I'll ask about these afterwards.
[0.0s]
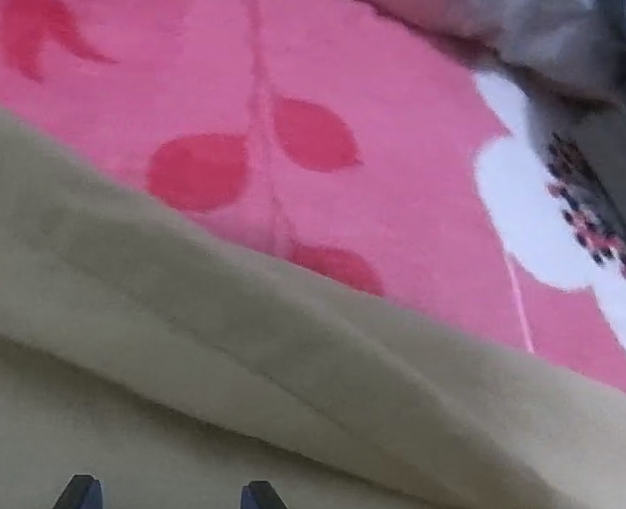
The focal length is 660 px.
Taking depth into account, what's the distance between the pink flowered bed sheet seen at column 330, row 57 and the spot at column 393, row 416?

23.1 cm

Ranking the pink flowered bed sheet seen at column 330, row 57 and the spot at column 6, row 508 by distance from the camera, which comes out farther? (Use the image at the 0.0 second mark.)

The pink flowered bed sheet seen at column 330, row 57

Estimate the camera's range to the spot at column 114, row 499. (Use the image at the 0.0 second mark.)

17.0 cm

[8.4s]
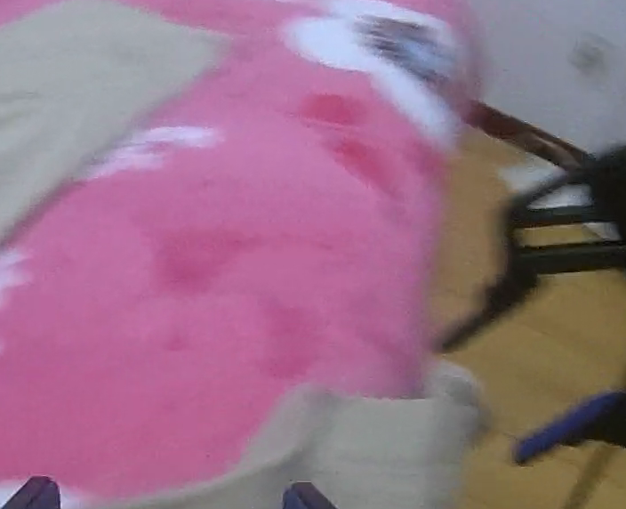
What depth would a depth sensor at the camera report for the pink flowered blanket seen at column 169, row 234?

34.3 cm

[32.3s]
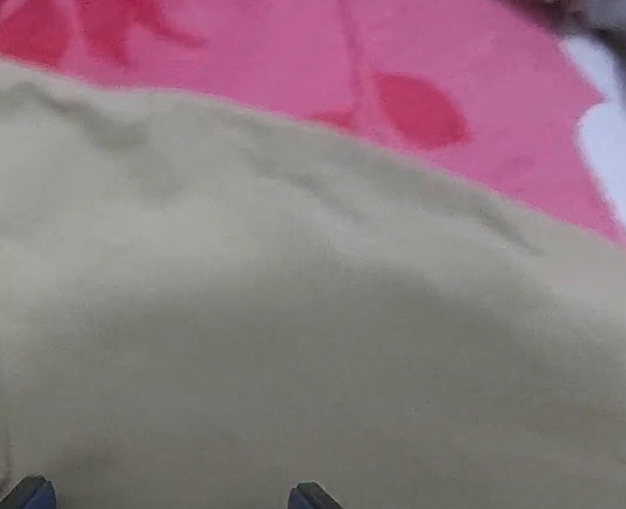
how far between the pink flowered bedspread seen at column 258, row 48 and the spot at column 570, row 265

16.0 cm

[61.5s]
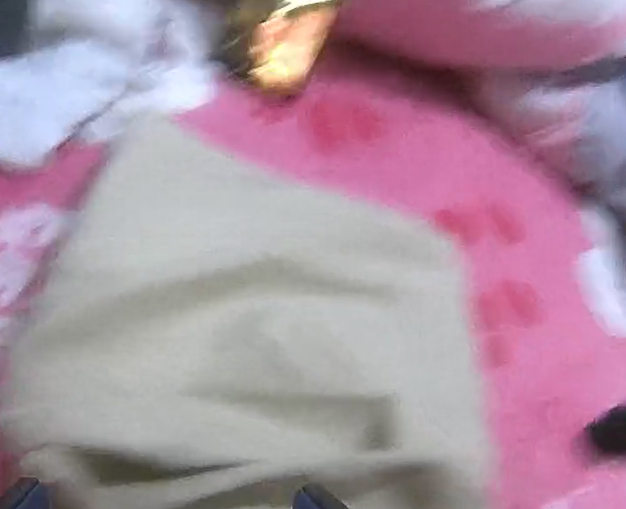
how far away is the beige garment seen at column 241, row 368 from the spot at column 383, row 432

6.7 cm

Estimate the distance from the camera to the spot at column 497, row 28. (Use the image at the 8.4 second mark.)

142.7 cm

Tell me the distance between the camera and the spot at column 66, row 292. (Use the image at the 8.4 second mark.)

29.8 cm

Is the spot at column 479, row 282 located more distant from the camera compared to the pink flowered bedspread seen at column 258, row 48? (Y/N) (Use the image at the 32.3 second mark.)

N

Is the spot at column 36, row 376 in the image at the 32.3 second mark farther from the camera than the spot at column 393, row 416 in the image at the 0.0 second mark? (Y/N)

N

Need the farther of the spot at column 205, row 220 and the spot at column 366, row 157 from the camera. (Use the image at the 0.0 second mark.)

The spot at column 366, row 157

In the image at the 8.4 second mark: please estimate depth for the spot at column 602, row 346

117.3 cm

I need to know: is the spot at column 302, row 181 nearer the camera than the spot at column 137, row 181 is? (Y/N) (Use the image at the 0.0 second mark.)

N

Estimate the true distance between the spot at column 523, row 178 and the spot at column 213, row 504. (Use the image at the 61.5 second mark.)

49.8 cm

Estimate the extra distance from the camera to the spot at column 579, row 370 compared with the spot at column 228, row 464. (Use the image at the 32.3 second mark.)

5.7 cm

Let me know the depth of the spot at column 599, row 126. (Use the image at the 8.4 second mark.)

148.6 cm

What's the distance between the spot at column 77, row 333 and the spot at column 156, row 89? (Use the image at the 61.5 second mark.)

21.8 cm

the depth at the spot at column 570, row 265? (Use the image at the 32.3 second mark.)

25.0 cm

